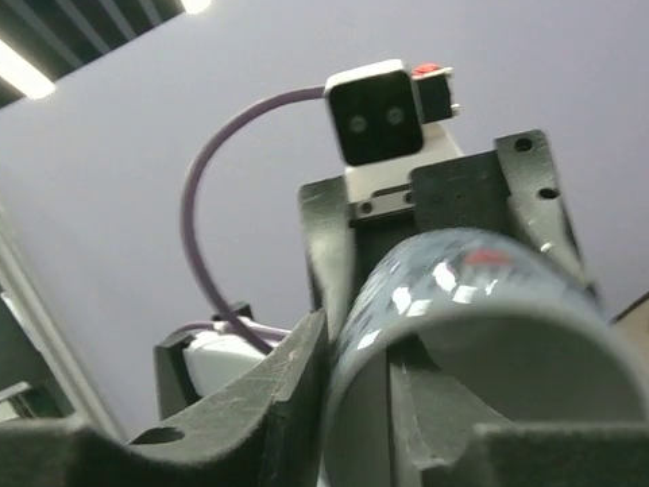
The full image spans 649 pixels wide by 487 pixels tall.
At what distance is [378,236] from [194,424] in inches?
7.49

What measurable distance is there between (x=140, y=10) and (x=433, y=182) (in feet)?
9.89

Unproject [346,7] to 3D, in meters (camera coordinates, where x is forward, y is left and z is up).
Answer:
(0.845, -0.033, 0.339)

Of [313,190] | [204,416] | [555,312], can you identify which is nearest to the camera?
[204,416]

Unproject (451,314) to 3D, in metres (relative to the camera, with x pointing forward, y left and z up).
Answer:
(0.110, -0.024, -0.014)

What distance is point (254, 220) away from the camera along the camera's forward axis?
839 millimetres

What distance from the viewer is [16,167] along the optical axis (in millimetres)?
865

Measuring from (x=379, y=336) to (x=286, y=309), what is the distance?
28.27 inches

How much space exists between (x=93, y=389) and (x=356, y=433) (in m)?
0.78

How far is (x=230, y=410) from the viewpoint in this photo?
0.280ft

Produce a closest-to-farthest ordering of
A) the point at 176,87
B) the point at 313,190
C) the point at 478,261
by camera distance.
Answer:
the point at 478,261 < the point at 313,190 < the point at 176,87

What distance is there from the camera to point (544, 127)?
816 mm

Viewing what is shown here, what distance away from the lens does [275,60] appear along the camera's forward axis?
33.41 inches

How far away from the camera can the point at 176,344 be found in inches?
19.62

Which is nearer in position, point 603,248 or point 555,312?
point 555,312

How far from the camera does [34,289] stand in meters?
0.83

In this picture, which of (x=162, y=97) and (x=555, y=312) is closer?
(x=555, y=312)

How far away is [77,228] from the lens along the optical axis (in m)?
0.85

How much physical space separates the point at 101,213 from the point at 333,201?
2.221 ft

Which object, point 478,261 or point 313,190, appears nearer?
point 478,261

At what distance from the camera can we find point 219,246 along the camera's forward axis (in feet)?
2.76

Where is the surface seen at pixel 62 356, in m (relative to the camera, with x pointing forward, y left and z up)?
(0.809, 0.346, -0.151)

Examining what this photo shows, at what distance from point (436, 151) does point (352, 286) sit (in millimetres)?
105
